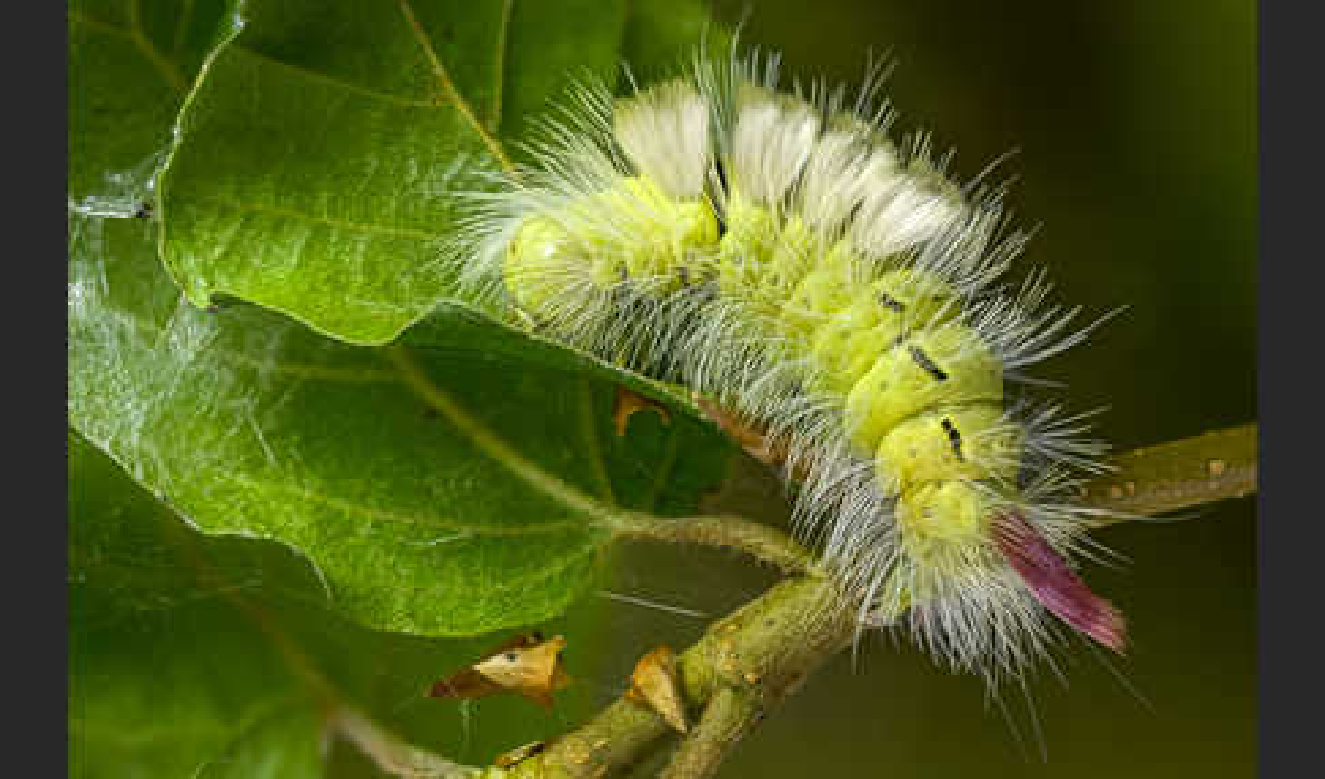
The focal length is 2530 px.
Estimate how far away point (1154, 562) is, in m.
0.118
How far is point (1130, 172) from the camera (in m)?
0.120
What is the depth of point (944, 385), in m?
0.115
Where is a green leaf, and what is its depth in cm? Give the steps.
Position in the image: (369, 445)
Edge pixels: (69, 352), (691, 505)
Size in the image = √((691 - 69)² + (505 - 352)²) = 641 px
Actual size ≈ 3.0 cm
Depth = focal length · actual size / size in the image = 2530 · 3.0 / 641 = 11.8 cm
